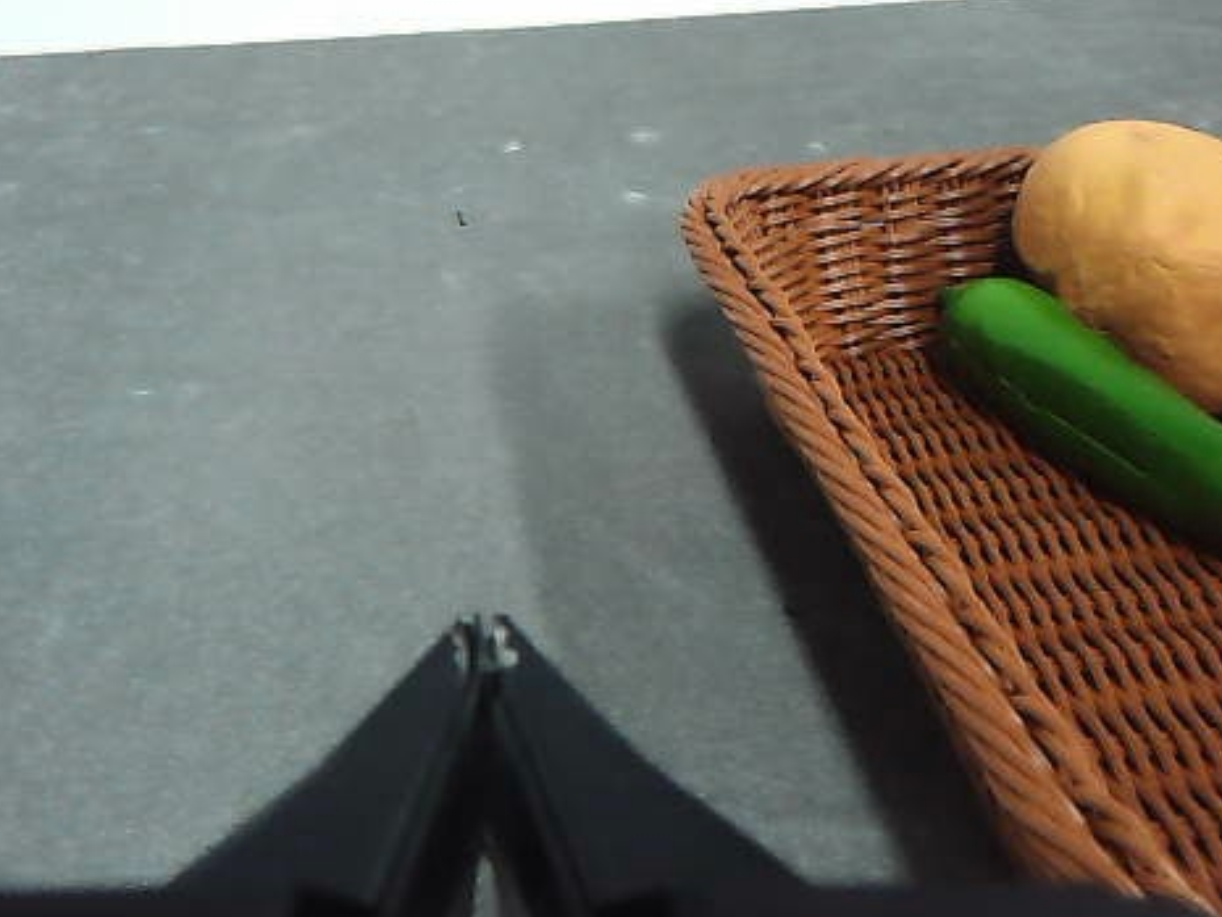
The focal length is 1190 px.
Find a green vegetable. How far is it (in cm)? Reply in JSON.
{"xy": [1097, 413], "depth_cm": 31.0}
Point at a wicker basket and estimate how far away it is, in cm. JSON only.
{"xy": [1112, 671], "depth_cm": 26.5}
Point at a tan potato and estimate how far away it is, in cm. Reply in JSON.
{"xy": [1149, 224], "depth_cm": 32.1}
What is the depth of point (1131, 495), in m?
0.306
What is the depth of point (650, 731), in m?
0.270
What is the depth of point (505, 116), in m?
0.613
